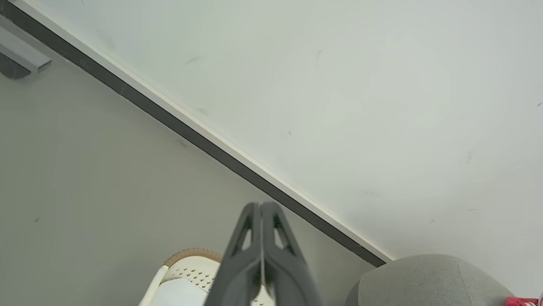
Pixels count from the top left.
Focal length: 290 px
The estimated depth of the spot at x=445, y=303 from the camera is 51.4 cm.
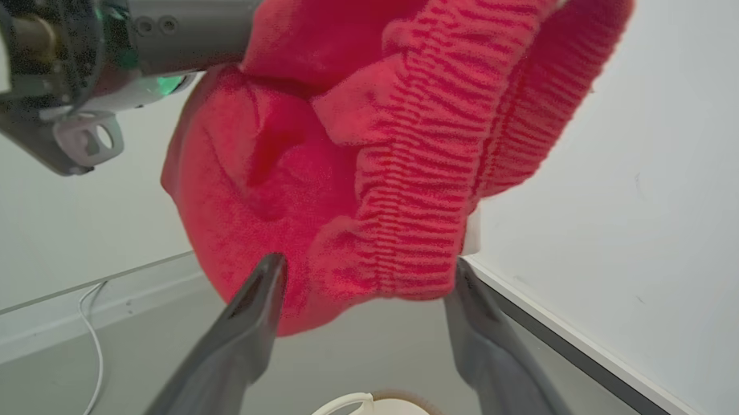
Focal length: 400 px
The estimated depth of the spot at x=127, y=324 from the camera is 67.1 cm.
